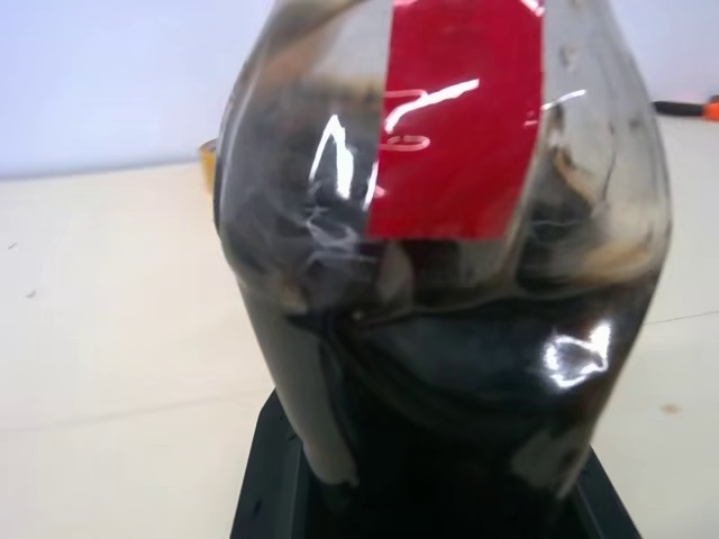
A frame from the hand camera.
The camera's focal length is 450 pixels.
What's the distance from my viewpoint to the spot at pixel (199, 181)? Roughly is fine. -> 16 in
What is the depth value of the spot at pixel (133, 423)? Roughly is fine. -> 7 in
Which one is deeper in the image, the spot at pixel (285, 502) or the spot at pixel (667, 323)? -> the spot at pixel (667, 323)
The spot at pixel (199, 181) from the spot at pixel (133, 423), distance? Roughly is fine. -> 11 in
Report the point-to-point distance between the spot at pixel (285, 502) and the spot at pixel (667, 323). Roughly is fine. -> 8 in
